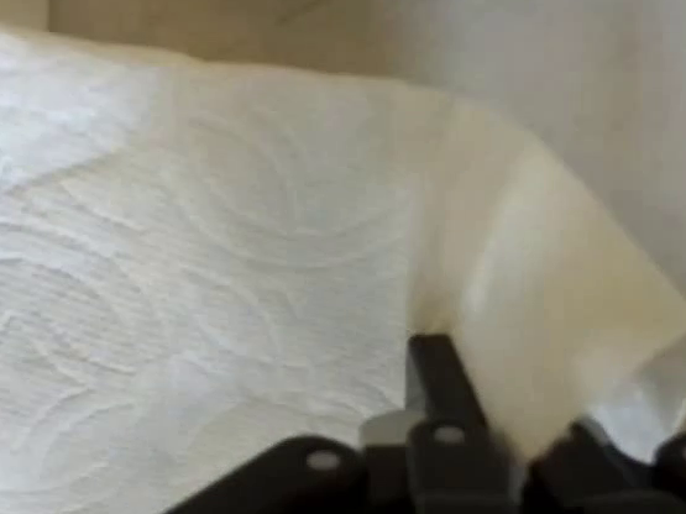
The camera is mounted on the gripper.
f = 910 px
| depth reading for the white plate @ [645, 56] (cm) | 17.6 |
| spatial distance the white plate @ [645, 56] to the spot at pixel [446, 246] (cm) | 5.6 |
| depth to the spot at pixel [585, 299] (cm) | 15.0 |
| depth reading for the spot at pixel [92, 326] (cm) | 15.5 |
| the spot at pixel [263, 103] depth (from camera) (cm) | 15.3 |
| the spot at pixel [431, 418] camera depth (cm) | 13.4 |
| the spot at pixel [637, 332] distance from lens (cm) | 14.8 |
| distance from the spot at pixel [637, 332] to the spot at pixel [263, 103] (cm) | 7.2 |
